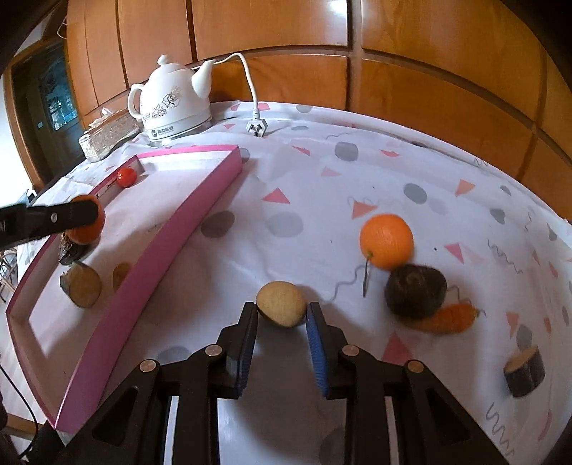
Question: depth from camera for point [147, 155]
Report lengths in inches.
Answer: 10 in

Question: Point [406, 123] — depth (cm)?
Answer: 31 cm

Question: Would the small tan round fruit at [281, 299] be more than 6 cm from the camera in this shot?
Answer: yes

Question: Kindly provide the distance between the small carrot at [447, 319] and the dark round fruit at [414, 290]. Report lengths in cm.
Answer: 4 cm

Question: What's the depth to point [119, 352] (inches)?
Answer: 4 in

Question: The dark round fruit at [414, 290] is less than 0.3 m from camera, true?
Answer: yes

